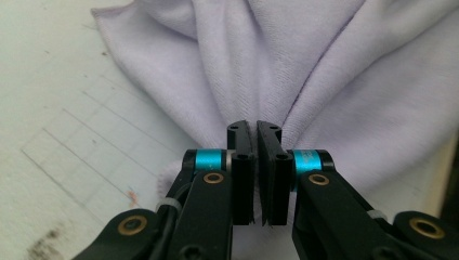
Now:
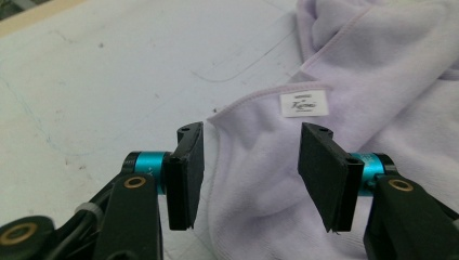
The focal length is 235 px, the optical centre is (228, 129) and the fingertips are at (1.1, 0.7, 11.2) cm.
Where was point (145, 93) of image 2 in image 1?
[35, 52]
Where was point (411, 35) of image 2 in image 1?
out of view
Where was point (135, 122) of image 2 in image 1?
[26, 79]
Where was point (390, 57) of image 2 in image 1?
out of view
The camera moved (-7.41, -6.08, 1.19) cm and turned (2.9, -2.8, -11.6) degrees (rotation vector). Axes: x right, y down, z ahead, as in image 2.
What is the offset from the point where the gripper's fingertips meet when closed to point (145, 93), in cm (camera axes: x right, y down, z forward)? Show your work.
Same point in image 1: (35, 52)
Lens distortion: small
Corrected for the turn = (35, 52) rotated by (-2.9, 2.8, 11.6) degrees = (74, 33)
Disparity in x = 74 - 145 = -71 px
Pixels from centre = 74 - 228 = -154 px
Depth = (focal length * move right - pixels from centre * move ahead) / disparity = (235 * (-7.41) - (-154) * 1.19) / (-71) = (-1741.35 - (-183.26)) / (-71) = -1558.09 / (-71) = 21.9 cm
Right of the camera = (x - centre x) * depth / focal length = (145 - 228) * 21.9 / 235 = -7.7 cm
Down from the camera = (y - centre y) * depth / focal length = (93 - 129) * 21.9 / 235 = -3.4 cm
From the fingertips = (right, down, depth) - fingertips = (-7.7, -3.4, 21.9) - (1.1, 0.7, 11.2) = (-8.8, -4.1, 10.7) cm
Between the fingers? no
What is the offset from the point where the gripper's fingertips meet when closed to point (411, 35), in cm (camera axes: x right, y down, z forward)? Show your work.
Same point in image 1: out of view, so can't triangulate
Depth by eye ≈ 18.3 cm
Right of the camera ≈ 14.5 cm
Down from the camera ≈ -7.4 cm
From the fingertips = (right, down, depth) - fingertips = (14.5, -7.4, 18.3) - (1.1, 0.7, 11.2) = (13.4, -8.1, 7.1) cm
Between the fingers? no
